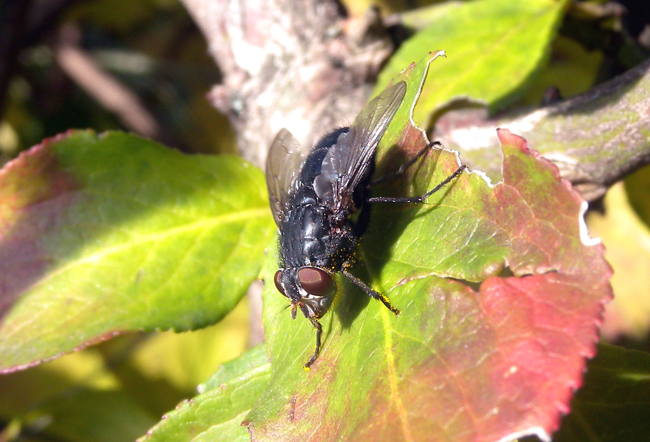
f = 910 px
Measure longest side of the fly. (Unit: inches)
0.6 in.
